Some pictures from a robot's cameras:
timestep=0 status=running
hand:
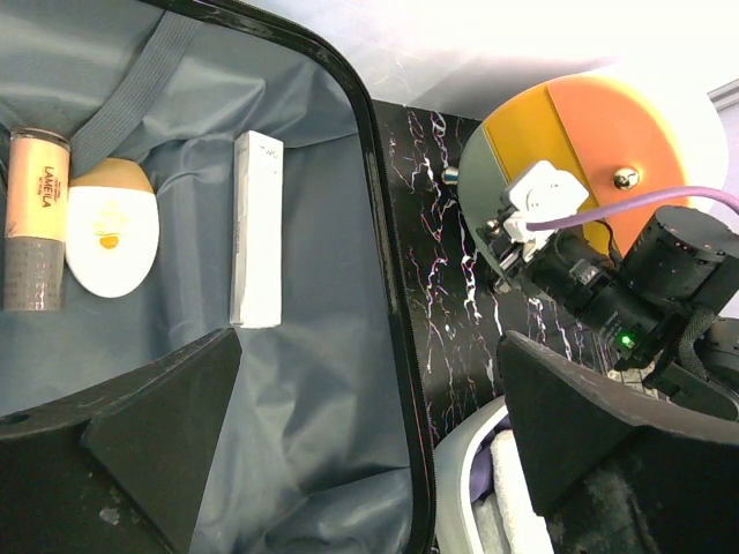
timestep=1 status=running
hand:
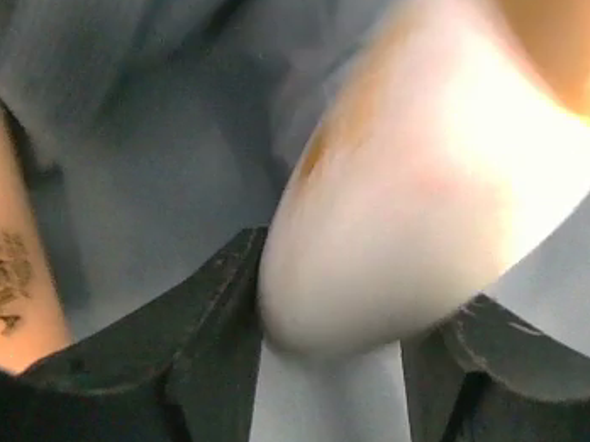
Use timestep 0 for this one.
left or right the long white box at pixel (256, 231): left
